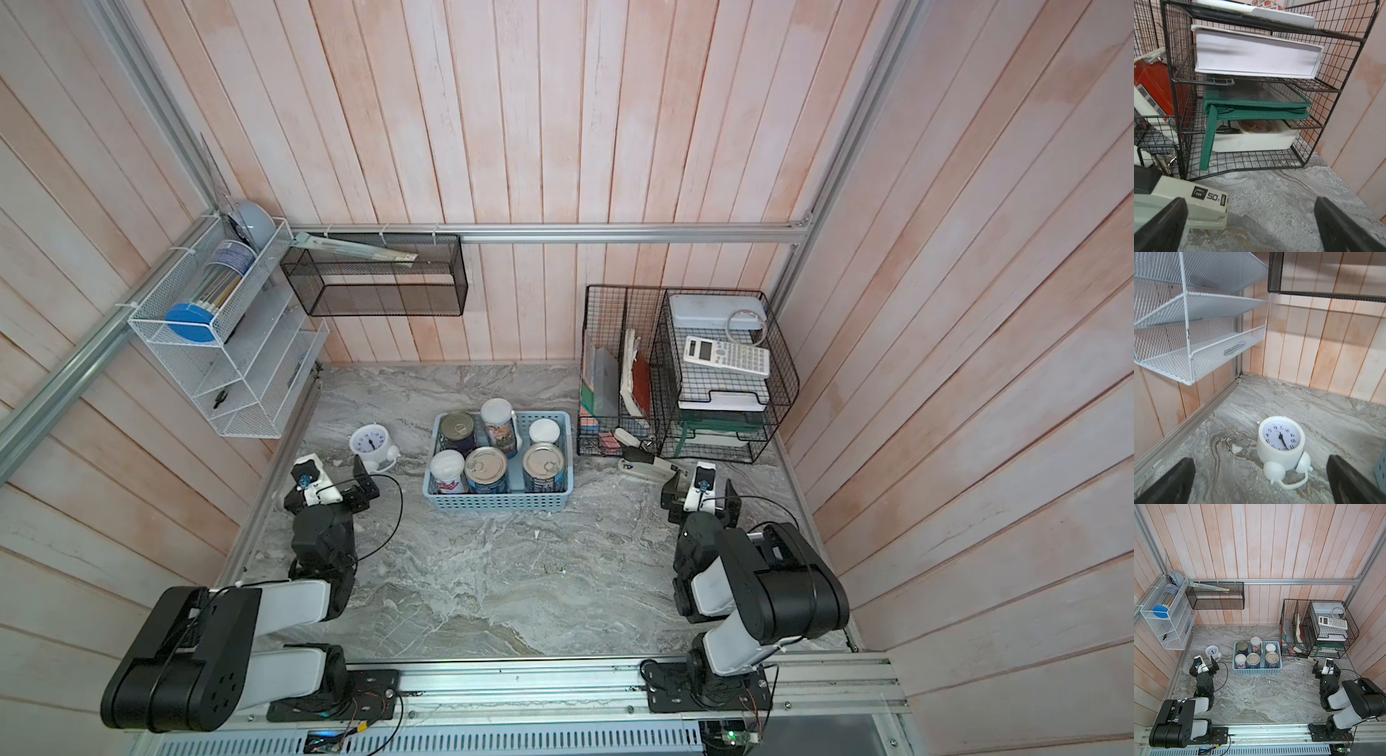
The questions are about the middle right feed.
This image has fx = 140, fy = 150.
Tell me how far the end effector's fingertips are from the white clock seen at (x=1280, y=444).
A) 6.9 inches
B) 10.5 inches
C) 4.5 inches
A) 6.9 inches

